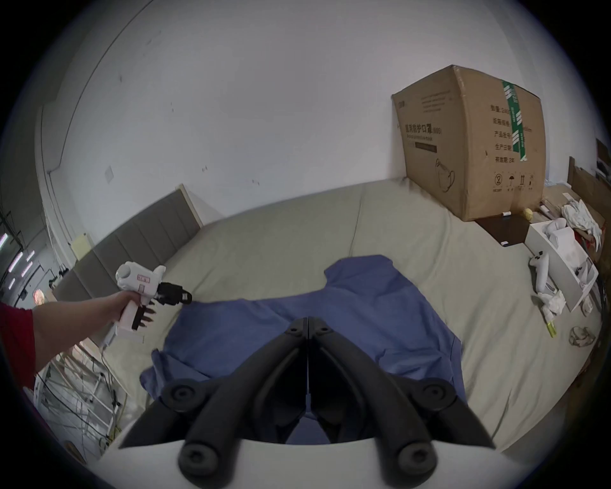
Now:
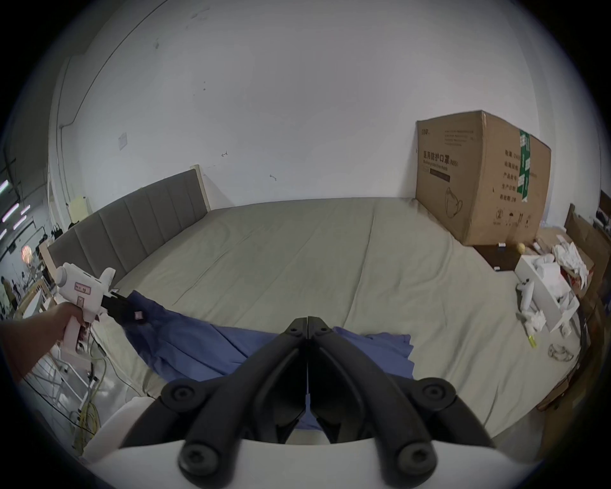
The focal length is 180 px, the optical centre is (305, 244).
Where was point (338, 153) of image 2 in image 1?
[316, 144]
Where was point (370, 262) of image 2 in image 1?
[356, 257]
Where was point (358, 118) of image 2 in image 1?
[329, 104]
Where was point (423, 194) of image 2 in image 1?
[413, 171]
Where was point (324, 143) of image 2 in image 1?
[300, 137]
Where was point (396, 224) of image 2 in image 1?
[386, 208]
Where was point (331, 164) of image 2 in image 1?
[311, 157]
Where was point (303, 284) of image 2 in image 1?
[284, 292]
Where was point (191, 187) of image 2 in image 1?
[179, 207]
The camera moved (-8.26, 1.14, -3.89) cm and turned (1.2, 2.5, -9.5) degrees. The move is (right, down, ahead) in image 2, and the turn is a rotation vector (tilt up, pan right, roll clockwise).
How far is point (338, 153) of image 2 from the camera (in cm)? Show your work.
In image 1: (316, 144)
Lens distortion: too large to triangulate
Estimated depth ≈ 97.9 cm
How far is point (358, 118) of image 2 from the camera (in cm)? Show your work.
In image 1: (329, 104)
Lens distortion: too large to triangulate
Estimated depth ≈ 84.8 cm
